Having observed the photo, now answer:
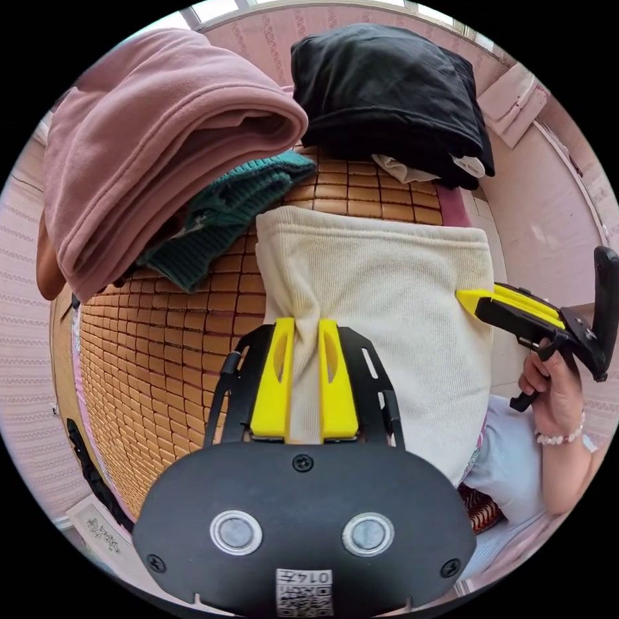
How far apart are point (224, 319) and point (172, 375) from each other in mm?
167

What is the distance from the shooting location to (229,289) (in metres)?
0.282

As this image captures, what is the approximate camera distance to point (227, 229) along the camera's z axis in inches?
10.13

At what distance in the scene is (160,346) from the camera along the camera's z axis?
0.973ft

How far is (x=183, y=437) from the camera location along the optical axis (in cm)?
26.6

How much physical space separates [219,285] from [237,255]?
57 mm

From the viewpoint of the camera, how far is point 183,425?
0.892 feet

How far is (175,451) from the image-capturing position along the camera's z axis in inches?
10.44

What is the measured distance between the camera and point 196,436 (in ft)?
0.861

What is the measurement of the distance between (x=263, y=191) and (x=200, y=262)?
0.148 m

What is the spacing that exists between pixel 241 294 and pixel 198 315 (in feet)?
0.296

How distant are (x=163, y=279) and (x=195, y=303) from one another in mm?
114

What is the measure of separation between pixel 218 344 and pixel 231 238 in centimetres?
16.9

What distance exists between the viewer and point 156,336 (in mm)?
300

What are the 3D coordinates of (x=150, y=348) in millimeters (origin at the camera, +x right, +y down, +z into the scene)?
(-338, 79, 301)

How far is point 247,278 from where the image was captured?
0.920ft

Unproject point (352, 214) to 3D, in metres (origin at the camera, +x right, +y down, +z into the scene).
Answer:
(0.064, -0.145, 0.258)

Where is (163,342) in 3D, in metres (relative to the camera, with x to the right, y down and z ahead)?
(-0.289, 0.063, 0.298)
